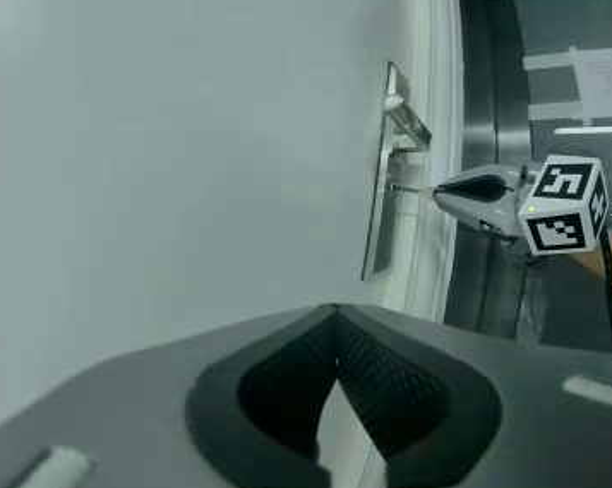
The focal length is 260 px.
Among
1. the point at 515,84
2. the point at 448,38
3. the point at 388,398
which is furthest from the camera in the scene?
the point at 515,84

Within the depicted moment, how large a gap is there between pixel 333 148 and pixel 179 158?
16.4cm

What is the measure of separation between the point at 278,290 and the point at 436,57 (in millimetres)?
485

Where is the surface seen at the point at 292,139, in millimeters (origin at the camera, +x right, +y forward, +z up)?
(-14, 225, 96)

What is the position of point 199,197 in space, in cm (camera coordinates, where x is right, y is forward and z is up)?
(-7.7, 17.9, 3.1)

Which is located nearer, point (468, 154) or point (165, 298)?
point (165, 298)

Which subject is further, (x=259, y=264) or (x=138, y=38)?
(x=259, y=264)

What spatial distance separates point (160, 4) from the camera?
11.6cm

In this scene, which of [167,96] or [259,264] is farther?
[259,264]

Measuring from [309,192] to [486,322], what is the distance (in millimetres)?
693

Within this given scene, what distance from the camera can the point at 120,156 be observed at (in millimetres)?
137

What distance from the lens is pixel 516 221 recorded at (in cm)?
22.4

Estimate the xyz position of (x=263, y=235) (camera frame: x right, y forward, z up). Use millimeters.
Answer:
(-37, 226, 7)

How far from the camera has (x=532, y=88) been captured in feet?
1.65

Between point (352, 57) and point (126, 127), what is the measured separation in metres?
0.26

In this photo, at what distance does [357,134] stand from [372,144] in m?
0.04

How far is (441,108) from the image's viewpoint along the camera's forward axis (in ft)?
1.27

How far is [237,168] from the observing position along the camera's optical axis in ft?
0.64

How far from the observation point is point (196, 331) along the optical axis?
198 mm

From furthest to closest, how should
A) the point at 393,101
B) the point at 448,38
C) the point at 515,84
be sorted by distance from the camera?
1. the point at 515,84
2. the point at 448,38
3. the point at 393,101

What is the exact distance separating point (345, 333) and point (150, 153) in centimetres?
15.4

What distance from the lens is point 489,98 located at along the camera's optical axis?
0.51 meters

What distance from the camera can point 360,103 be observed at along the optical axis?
0.932 feet
